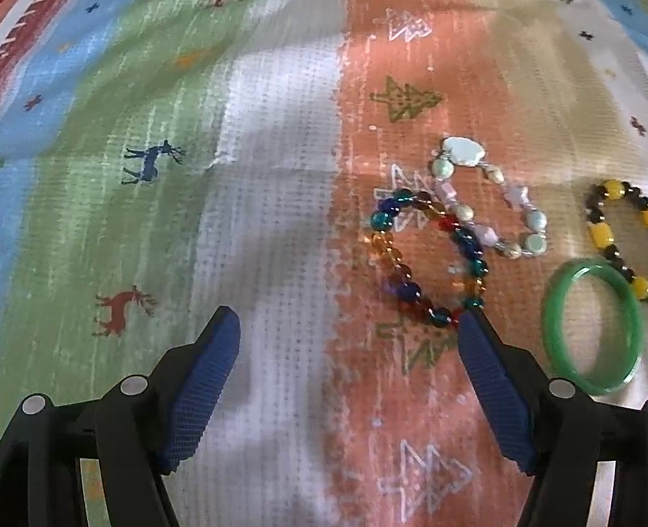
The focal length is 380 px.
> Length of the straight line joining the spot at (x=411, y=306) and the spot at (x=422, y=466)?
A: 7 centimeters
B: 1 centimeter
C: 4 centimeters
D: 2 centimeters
A: 7 centimeters
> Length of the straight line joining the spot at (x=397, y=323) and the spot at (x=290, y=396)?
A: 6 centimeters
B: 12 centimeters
A: 6 centimeters
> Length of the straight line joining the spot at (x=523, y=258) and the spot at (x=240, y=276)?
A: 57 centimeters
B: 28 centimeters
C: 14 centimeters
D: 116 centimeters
C: 14 centimeters
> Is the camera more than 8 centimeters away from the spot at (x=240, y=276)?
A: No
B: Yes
B: Yes
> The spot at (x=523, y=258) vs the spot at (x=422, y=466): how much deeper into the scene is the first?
3 centimeters
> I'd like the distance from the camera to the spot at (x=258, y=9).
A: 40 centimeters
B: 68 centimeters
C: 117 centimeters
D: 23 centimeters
D: 23 centimeters
